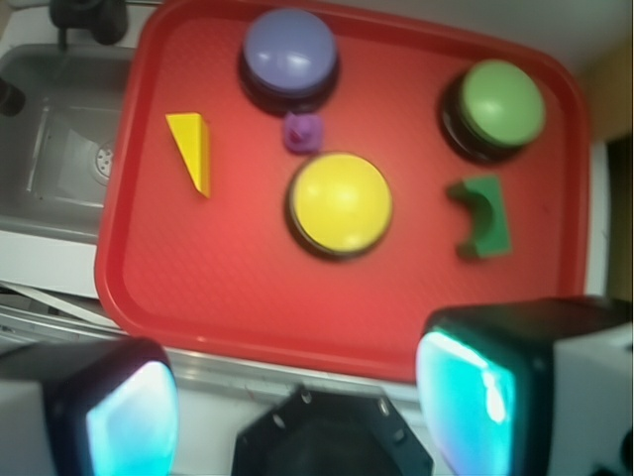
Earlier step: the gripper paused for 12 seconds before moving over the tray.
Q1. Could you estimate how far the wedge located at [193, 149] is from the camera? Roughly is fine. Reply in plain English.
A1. 24 centimetres.

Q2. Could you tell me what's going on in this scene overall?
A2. A red tray holds three round, dome-topped buttons in blue-purple, yellow and green, along with a yellow wedge, a green block with a curved cutout and a small purple object. Part of a grey sink shows beside the tray. Dark gripper parts with glowing cyan surfaces reach in from the bottom of the view.

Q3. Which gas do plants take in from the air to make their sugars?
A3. Carbon dioxide.

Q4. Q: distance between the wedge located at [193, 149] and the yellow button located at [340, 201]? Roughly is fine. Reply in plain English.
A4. My estimate is 12 centimetres.

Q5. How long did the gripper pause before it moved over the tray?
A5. It paused for 12 seconds.

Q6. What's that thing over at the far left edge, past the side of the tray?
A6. It's a grey sink with a drain.

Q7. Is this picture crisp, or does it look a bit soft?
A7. A bit soft and blurry.

